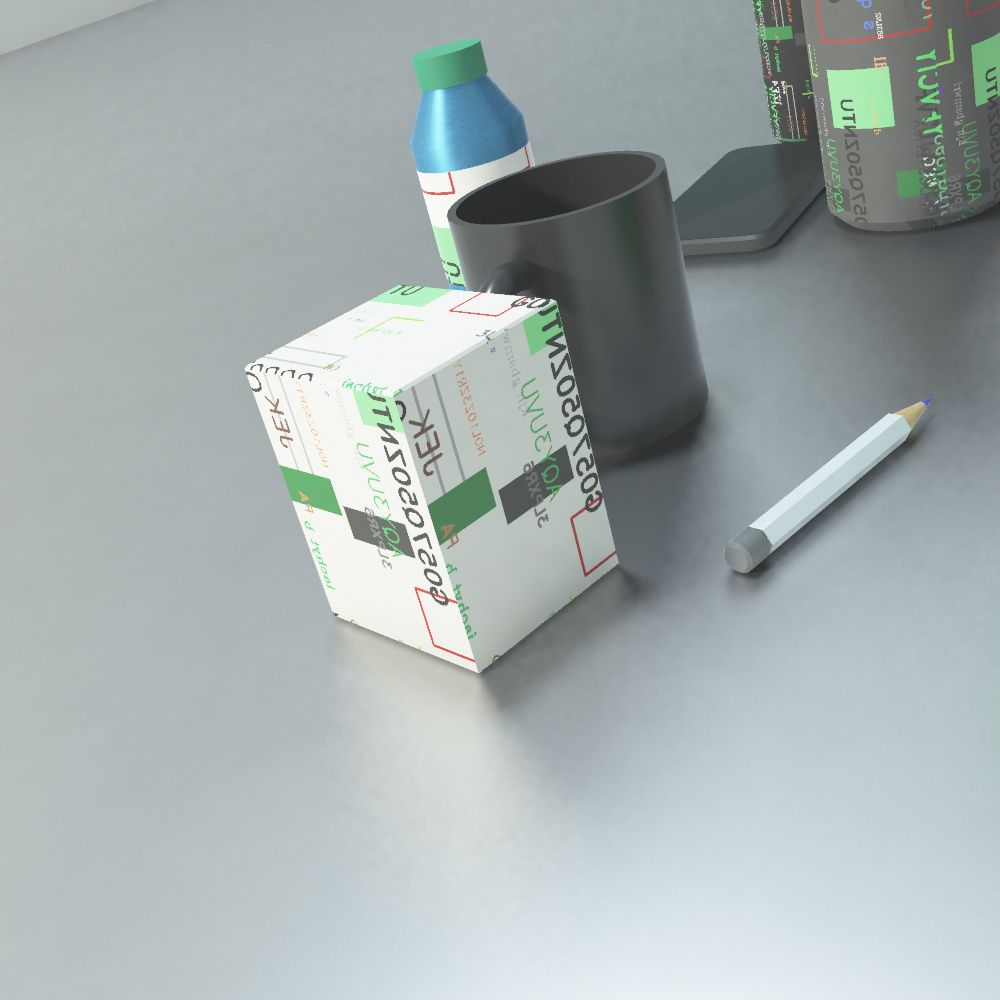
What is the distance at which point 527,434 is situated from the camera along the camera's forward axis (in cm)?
33.5

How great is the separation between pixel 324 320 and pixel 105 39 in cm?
227.7

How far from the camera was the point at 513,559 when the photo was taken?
0.34 meters

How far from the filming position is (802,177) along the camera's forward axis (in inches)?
24.52

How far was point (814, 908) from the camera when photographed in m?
0.24

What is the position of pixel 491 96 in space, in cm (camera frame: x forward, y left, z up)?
(55.0, 0.4, 16.9)

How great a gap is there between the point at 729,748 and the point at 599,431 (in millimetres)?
159

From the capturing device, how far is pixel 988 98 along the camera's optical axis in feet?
1.71

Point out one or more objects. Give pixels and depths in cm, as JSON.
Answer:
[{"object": "box", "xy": [440, 467], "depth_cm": 31.6}, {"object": "pencil", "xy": [820, 489], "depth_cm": 36.4}]

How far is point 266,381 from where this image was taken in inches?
13.46

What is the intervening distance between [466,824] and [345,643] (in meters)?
0.09

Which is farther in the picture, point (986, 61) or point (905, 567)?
point (986, 61)

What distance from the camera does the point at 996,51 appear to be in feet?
1.70

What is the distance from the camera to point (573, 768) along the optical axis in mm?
297

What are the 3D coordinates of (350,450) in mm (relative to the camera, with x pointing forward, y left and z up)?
(329, 37, 12)

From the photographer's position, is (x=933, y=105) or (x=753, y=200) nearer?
(x=933, y=105)

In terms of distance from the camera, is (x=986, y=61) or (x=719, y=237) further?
(x=719, y=237)

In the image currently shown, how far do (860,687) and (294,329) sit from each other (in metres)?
0.41
